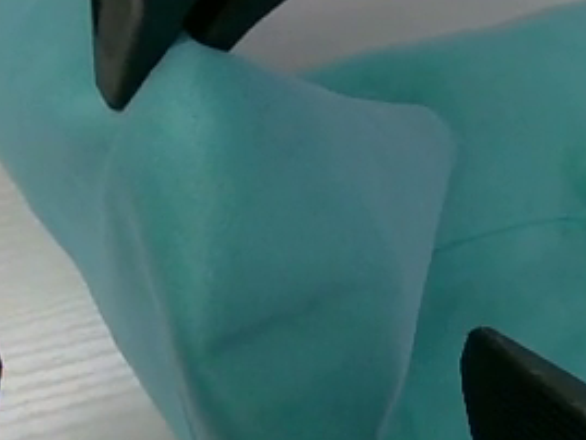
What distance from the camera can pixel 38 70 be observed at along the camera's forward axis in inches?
7.77

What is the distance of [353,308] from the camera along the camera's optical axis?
15.8 cm

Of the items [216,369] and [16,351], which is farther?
[16,351]

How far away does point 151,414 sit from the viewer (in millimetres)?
312

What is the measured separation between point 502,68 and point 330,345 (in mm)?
230

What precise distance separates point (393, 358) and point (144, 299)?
0.05 metres

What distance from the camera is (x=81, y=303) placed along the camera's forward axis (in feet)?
1.04

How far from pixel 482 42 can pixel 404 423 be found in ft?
0.51

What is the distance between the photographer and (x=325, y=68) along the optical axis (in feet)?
1.13

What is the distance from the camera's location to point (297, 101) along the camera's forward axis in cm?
16.4

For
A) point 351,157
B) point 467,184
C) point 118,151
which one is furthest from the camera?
point 467,184

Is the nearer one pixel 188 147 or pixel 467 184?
pixel 188 147

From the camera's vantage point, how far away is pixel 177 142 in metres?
0.14

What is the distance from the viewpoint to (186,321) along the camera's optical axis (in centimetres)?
13.9

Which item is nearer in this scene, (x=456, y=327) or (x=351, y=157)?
(x=351, y=157)

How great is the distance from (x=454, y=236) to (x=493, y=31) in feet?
0.29

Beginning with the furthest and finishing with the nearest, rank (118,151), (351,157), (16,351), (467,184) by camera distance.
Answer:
(467,184)
(16,351)
(351,157)
(118,151)

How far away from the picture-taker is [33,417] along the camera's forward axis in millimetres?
307

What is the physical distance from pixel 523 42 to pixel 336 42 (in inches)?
3.02

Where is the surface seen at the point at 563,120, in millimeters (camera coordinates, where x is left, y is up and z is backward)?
(-108, 39, -349)

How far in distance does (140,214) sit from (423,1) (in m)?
0.24

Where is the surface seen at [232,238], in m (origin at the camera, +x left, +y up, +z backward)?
(0.010, -0.003, -0.142)

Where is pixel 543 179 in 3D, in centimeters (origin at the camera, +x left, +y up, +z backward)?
(-9.8, 1.6, -34.4)
